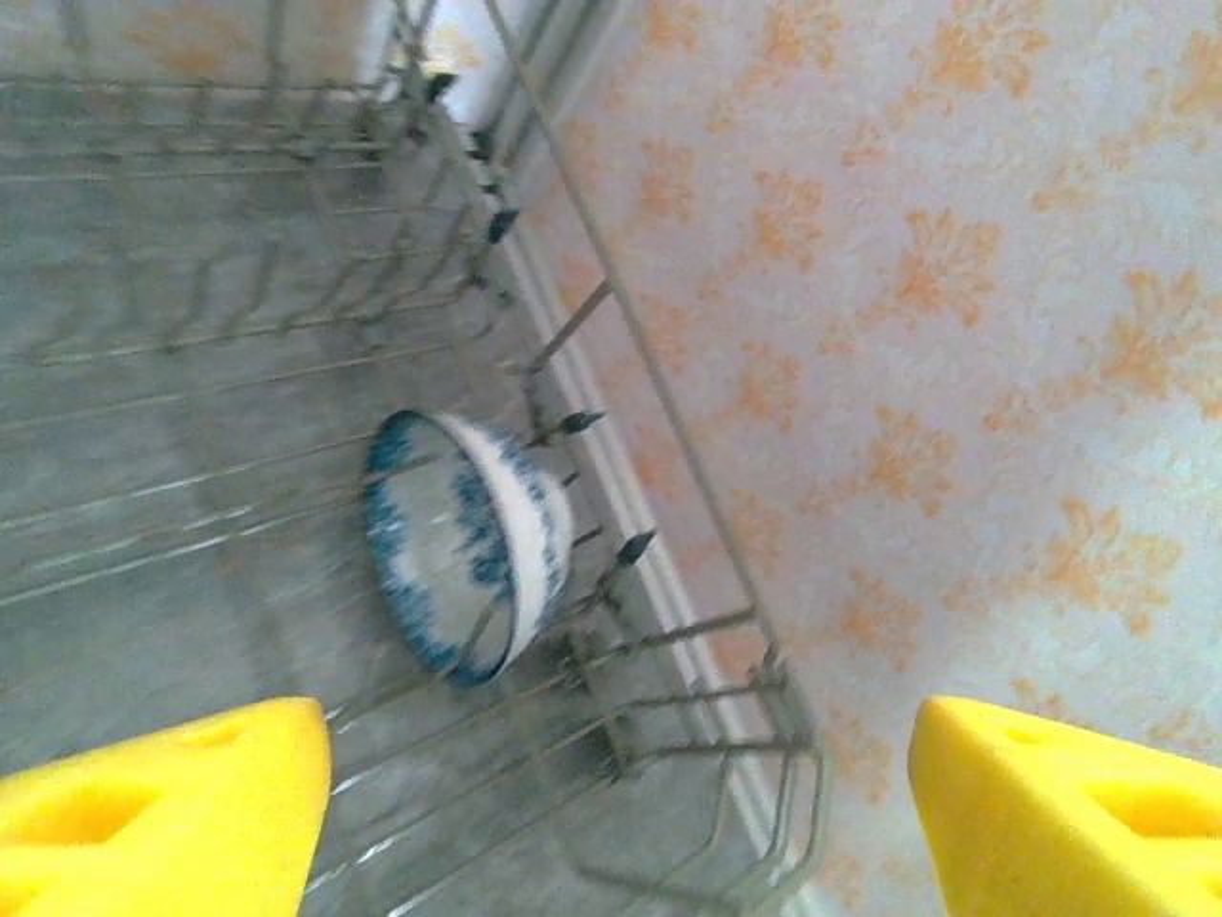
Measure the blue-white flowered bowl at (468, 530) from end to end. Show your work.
True span ≈ 11.0 cm
Opposite edges: (457, 678), (474, 422)
Apparent span = √((474 − 457)² + (678 − 422)²) = 257 px
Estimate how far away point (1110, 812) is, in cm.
6.5
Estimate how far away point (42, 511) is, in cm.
32.0
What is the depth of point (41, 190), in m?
0.367
